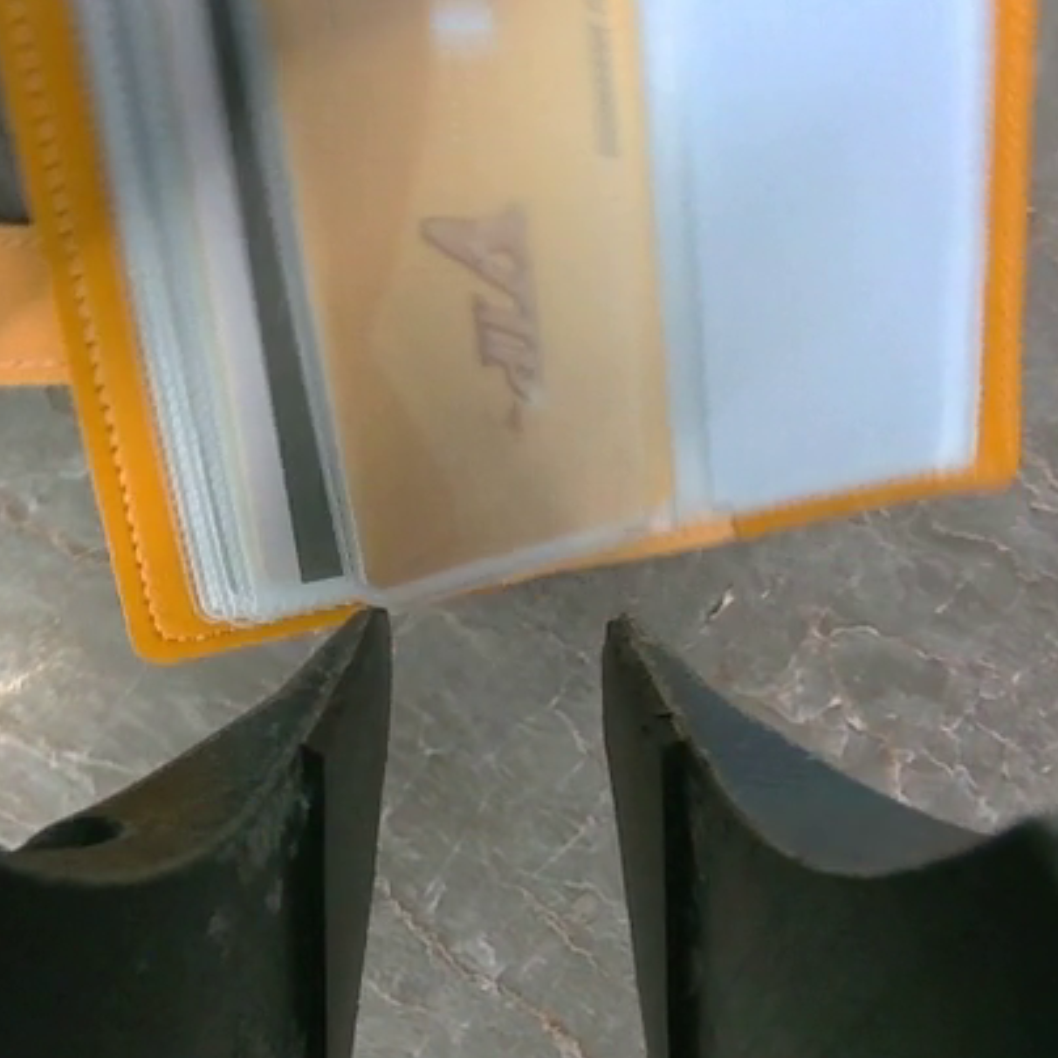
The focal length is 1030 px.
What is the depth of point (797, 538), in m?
0.190
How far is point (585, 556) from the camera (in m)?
0.168
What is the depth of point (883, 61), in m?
0.157
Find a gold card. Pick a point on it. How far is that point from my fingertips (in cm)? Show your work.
Where the fingertips would meet: pixel (494, 635), depth ≈ 14.9 cm
Gold card: pixel (456, 72), depth ≈ 13.6 cm
Forward = object depth - fingertip depth = 13.6 - 14.9 = -1.3 cm
Right of the fingertips ≈ -0.5 cm
Down from the fingertips ≈ -7.6 cm
Total distance = √(forward² + right² + down²) = √((-1.3)² + (-0.5)² + (-7.6)²) = 7.7 cm
